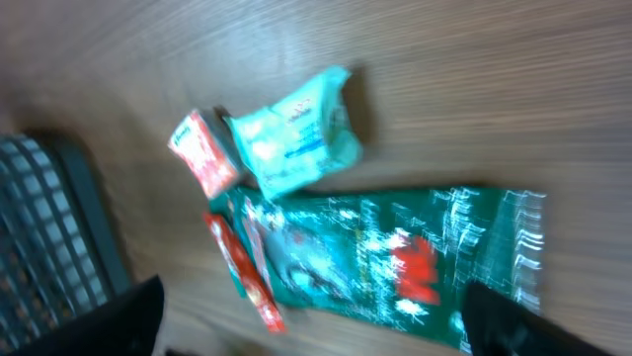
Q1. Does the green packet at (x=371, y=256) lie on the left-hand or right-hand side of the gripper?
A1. right

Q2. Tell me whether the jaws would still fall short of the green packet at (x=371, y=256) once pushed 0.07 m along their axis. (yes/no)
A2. Yes

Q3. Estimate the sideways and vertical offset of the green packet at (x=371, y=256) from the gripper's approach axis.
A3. 0.047 m to the right; 0.097 m down

